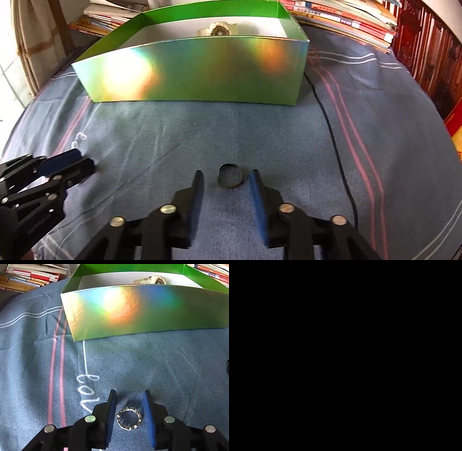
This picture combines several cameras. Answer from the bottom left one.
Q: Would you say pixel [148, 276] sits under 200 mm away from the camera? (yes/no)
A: no
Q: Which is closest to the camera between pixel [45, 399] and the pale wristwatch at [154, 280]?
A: pixel [45, 399]
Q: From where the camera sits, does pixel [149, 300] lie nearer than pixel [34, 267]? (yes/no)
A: yes
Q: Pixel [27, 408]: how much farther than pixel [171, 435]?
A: about 60 mm
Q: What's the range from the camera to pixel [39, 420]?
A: about 114 mm
